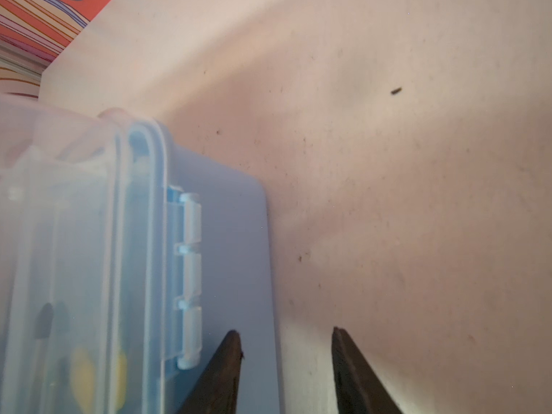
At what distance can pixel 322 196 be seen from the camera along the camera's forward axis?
126mm

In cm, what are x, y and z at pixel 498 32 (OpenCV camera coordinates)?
(8.6, -6.3, 9.0)

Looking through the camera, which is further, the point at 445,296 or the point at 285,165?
the point at 285,165

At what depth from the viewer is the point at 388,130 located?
0.110m

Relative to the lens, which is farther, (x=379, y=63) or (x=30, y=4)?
(x=30, y=4)

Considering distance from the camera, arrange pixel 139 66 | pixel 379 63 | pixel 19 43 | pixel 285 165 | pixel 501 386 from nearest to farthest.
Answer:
pixel 501 386
pixel 379 63
pixel 285 165
pixel 139 66
pixel 19 43

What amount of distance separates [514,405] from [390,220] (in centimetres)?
6.8

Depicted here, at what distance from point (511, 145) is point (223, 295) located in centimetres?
12.4

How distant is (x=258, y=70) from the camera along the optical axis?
16.1 centimetres

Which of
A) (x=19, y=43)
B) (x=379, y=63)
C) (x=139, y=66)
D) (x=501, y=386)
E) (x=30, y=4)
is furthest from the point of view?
(x=19, y=43)

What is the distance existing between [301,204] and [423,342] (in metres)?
0.078

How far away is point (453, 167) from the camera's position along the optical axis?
0.310ft

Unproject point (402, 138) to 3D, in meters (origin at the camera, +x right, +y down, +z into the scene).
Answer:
(0.056, -0.029, 0.107)

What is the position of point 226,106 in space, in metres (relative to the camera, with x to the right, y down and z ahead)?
(-0.036, -0.068, 0.176)

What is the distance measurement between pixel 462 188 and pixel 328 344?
0.087 m

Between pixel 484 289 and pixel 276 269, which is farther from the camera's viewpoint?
pixel 276 269

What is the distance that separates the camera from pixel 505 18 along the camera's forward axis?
90mm

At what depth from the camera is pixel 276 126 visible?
14.7 cm

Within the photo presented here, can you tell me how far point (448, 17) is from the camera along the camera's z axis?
0.100 metres

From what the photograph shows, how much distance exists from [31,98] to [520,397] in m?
0.834

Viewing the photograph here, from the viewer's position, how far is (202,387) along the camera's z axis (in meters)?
0.067

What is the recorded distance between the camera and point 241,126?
16.5cm

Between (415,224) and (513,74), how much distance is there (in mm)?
62
